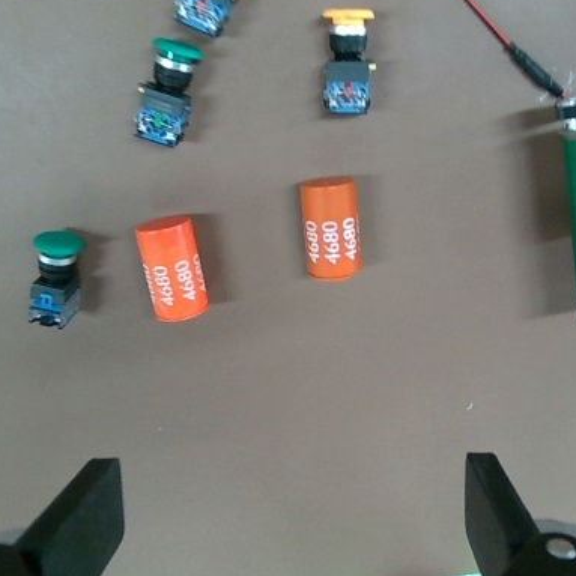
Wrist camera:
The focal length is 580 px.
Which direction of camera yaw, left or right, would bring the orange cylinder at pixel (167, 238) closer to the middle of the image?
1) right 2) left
2

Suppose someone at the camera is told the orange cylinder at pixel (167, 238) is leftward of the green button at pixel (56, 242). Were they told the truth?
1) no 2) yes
1

